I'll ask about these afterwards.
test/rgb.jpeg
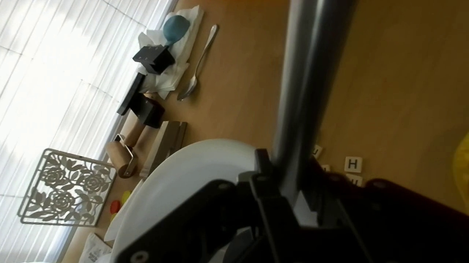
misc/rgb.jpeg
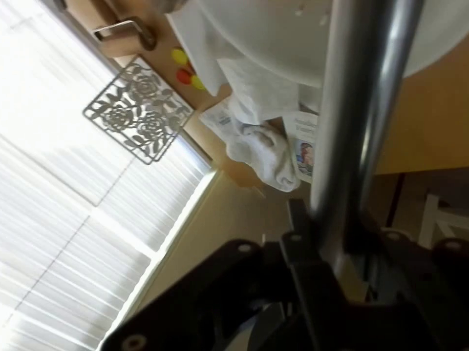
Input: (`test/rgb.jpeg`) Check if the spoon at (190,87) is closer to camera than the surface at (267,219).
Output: No.
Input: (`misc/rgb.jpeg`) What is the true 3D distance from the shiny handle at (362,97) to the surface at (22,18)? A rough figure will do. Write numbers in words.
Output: Eighty centimetres.
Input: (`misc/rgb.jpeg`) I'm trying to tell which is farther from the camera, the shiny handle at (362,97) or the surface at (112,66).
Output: The surface at (112,66).
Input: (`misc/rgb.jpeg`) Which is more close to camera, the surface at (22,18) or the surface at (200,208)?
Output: The surface at (22,18).
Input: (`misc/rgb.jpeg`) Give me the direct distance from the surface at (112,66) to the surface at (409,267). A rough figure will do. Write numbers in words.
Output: Eighty-two centimetres.
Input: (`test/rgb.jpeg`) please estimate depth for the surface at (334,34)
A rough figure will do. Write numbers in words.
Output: Nine centimetres.
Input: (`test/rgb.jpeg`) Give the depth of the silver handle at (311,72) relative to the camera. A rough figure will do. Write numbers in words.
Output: Ten centimetres.
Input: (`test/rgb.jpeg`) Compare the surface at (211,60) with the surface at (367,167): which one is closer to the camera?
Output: The surface at (367,167).
